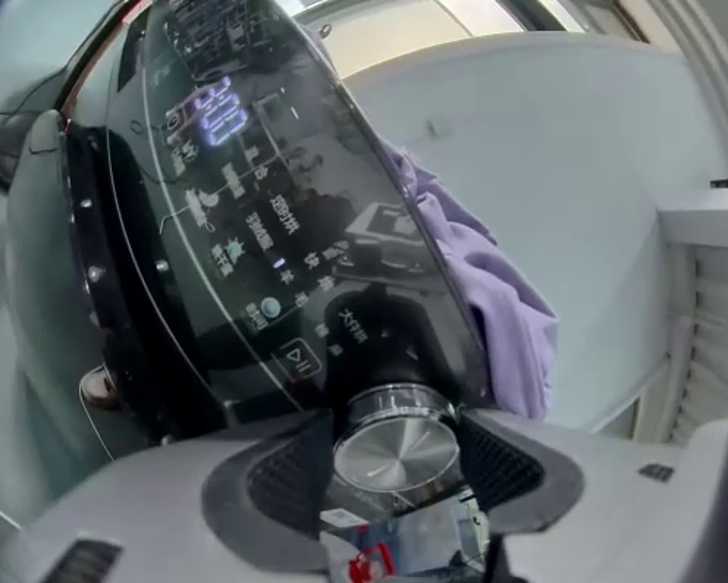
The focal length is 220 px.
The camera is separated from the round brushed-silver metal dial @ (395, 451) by 8 centimetres.
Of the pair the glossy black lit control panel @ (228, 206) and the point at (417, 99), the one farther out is the point at (417, 99).
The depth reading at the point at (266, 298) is 9 centimetres.
